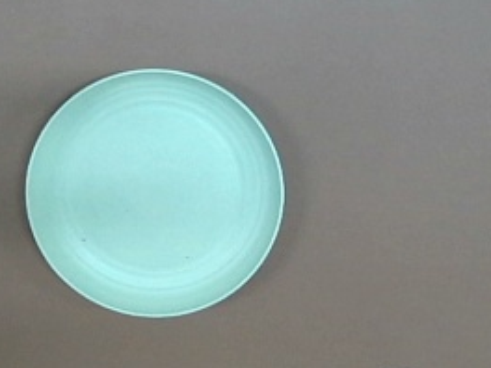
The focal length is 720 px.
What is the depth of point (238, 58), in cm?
62.7
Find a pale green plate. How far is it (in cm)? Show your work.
Pixel: (157, 170)
Edge pixels: (26, 193), (283, 193)
Size in the image = 283 - 26 = 257 px
Physical size ≈ 22.5 cm
Depth = focal length × physical size / size in the image = 720 × 22.5 / 257 = 63.0 cm
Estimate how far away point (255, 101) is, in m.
0.635
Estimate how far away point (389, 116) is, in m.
0.639
